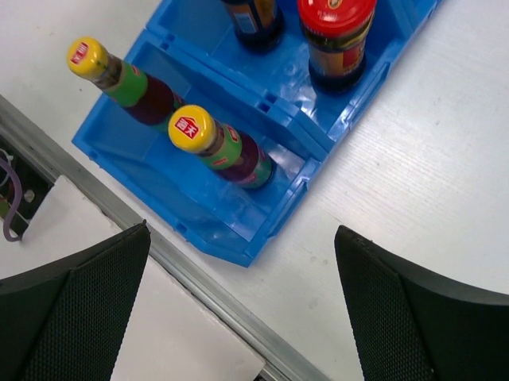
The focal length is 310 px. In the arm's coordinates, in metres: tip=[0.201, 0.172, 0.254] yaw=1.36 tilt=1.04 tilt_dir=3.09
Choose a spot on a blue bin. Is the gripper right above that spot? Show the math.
Blue bin: at (196, 27)
Spot straight below the gripper: (303, 234)
Gap right in the image ≈ -0.119 m
Gap up in the image ≈ 0.255 m
Image right, in the arm's axes = (cos(yaw), sin(yaw)) = (cos(1.36), sin(1.36)) = (0.209, 0.978)
Image up, in the arm's axes = (-sin(yaw), cos(yaw)) = (-0.978, 0.209)
Move = gap right × image right + gap up × image up = -0.119 × (0.209, 0.978) + 0.255 × (-0.978, 0.209) = (-0.274, -0.063) m
Target = tip + move = (0.201, 0.172) + (-0.274, -0.063) = (-0.073, 0.109) m
Distance to move = √((-0.274)² + (-0.063)²) = 0.281 m
Lined up (within 0.02 m)? 0.281 ≥ 0.02, so no
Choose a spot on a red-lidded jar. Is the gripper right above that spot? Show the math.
Red-lidded jar: at (336, 25)
Spot straight below the gripper: (303, 234)
Gap right in the image ≈ 0.048 m
Gap up in the image ≈ 0.171 m
Image right, in the arm's axes = (cos(yaw), sin(yaw)) = (cos(1.36), sin(1.36)) = (0.209, 0.978)
Image up, in the arm's axes = (-sin(yaw), cos(yaw)) = (-0.978, 0.209)
Move = gap right × image right + gap up × image up = 0.048 × (0.209, 0.978) + 0.171 × (-0.978, 0.209) = (-0.157, 0.083) m
Target = tip + move = (0.201, 0.172) + (-0.157, 0.083) = (0.044, 0.255) m
Distance to move = √((-0.157)² + 0.083²) = 0.178 m
Lined up (within 0.02 m)? 0.178 ≥ 0.02, so no
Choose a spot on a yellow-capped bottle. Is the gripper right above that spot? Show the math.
Yellow-capped bottle: at (141, 94)
Spot straight below the gripper: (303, 234)
Gap right in the image ≈ -0.140 m
Gap up in the image ≈ 0.136 m
Image right, in the arm's axes = (cos(yaw), sin(yaw)) = (cos(1.36), sin(1.36)) = (0.209, 0.978)
Image up, in the arm's axes = (-sin(yaw), cos(yaw)) = (-0.978, 0.209)
Move = gap right × image right + gap up × image up = -0.140 × (0.209, 0.978) + 0.136 × (-0.978, 0.209) = (-0.162, -0.108) m
Target = tip + move = (0.201, 0.172) + (-0.162, -0.108) = (0.039, 0.064) m
Distance to move = √((-0.162)² + (-0.108)²) = 0.195 m
Lined up (within 0.02 m)? 0.195 ≥ 0.02, so no
